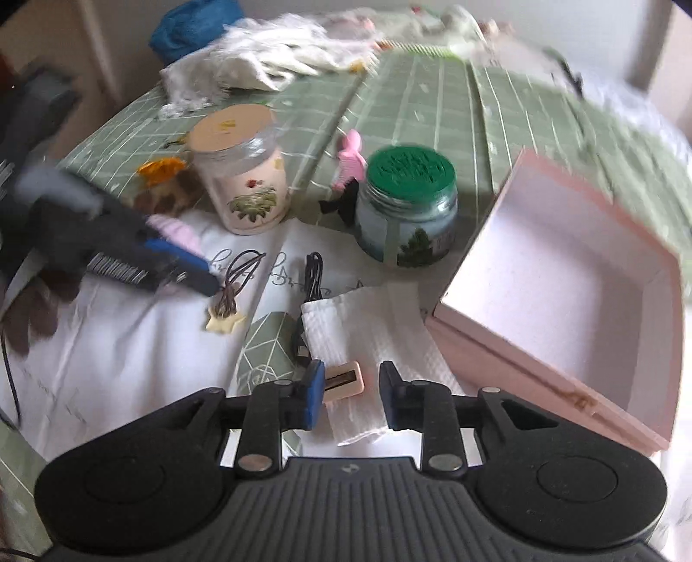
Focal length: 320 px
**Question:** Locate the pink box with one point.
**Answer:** (x=562, y=276)

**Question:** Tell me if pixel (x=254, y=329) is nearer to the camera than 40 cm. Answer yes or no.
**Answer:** yes

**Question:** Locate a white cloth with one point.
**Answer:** (x=372, y=333)

